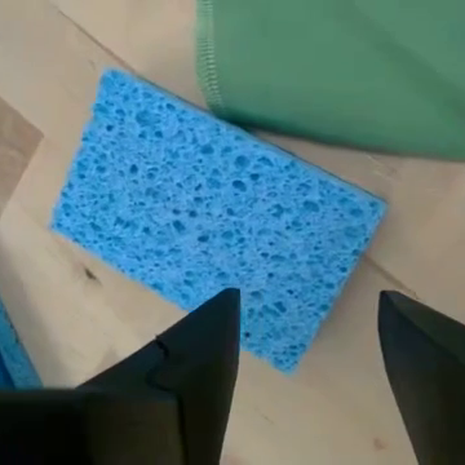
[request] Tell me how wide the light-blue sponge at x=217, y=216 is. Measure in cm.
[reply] 6.2 centimeters
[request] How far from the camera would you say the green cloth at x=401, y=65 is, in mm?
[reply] 129 millimeters
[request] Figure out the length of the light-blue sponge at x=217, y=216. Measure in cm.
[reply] 10.1 centimeters
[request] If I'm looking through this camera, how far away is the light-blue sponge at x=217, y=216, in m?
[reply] 0.136 meters
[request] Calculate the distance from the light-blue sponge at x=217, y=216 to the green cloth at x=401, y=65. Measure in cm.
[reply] 7.4 centimeters
